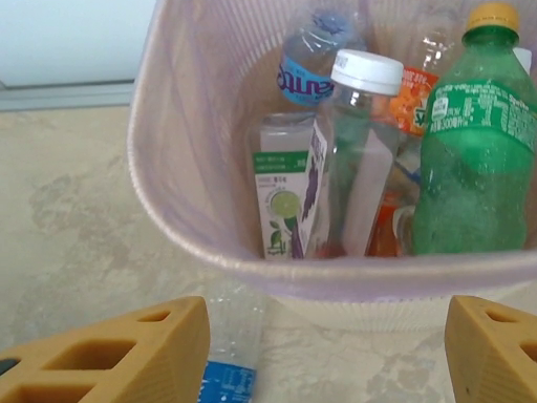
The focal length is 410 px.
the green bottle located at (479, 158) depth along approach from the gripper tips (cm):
12.0
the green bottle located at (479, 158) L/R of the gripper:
right
